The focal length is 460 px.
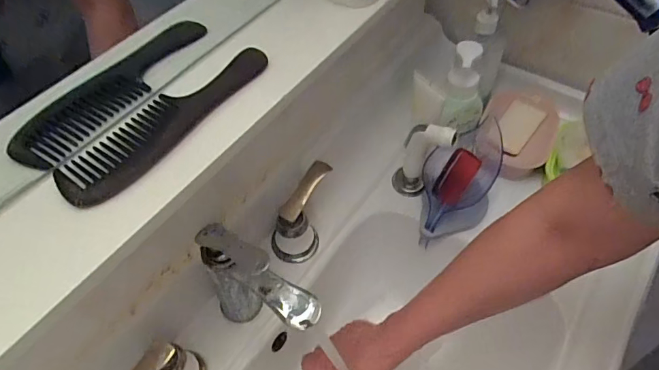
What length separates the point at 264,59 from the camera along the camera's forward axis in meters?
0.402

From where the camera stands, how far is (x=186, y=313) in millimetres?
534

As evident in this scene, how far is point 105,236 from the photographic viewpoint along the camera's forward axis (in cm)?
30.6

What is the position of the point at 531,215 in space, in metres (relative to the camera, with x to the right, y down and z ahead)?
(0.176, 0.027, 0.401)

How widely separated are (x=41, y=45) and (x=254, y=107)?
564 mm

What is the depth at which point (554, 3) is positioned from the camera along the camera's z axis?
2.147 feet

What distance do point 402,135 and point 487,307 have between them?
39.8cm

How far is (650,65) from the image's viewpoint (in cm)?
28.6

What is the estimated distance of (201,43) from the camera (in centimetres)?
41.9

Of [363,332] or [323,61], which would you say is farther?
[363,332]

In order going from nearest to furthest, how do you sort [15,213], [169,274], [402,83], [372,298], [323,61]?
[15,213], [323,61], [169,274], [372,298], [402,83]

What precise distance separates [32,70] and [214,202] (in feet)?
1.544

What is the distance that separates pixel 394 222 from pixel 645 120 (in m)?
0.414

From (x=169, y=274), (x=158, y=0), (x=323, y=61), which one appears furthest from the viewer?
(x=158, y=0)

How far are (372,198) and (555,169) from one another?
0.861 feet

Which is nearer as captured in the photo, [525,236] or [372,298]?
[525,236]

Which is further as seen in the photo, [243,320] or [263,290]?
[243,320]

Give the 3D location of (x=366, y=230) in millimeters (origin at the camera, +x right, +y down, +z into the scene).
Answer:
(54, 66, 672)

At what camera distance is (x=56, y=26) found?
71.8 cm

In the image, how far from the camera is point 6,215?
1.010 feet

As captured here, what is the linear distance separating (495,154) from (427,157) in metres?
0.105

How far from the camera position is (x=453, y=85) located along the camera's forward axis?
643 millimetres

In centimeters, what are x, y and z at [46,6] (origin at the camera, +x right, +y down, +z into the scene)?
(-41.9, -26.4, 68.0)
